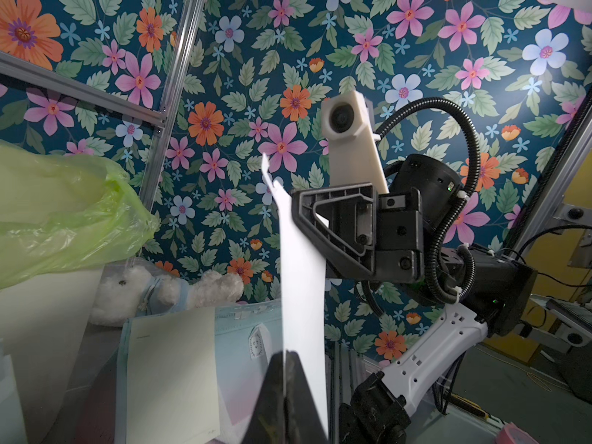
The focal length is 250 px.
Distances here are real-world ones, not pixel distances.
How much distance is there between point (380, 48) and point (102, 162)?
0.677 meters

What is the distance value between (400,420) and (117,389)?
401mm

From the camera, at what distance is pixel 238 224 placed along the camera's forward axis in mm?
784

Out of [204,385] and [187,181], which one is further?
[187,181]

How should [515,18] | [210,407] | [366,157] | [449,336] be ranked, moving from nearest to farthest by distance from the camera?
1. [366,157]
2. [210,407]
3. [449,336]
4. [515,18]

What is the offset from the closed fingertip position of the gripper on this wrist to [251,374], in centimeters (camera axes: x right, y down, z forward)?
(-5.7, 13.9, 23.2)

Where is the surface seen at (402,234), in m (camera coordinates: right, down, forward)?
(0.074, 0.008, 0.178)

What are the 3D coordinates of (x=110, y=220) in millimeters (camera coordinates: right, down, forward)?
(-195, -1, 254)

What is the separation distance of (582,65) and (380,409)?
834mm

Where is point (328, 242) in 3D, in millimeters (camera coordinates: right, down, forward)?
(18, 12, 147)

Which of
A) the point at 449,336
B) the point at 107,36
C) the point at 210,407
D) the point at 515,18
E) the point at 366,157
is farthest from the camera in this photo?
the point at 515,18

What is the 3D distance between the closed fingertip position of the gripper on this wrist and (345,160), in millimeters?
160

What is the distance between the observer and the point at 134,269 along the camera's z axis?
1.714ft

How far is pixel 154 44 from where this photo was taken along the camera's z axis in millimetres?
636

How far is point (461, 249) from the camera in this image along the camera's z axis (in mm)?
342

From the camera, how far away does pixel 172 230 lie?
827mm

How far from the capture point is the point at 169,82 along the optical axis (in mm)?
725

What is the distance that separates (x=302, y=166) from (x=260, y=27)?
37.5 cm

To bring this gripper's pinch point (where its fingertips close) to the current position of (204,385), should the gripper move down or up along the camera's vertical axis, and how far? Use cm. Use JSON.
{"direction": "down", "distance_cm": 11.8}

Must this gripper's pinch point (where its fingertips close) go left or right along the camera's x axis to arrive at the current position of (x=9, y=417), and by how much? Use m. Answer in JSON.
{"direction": "left", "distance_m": 0.193}

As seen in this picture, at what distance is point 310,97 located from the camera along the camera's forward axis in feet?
2.280

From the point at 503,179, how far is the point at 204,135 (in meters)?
0.837

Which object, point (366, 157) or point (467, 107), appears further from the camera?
point (467, 107)

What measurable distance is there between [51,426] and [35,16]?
60.2 centimetres

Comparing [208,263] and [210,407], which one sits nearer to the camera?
[210,407]

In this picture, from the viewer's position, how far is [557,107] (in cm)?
61.5

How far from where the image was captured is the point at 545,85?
24.07 inches
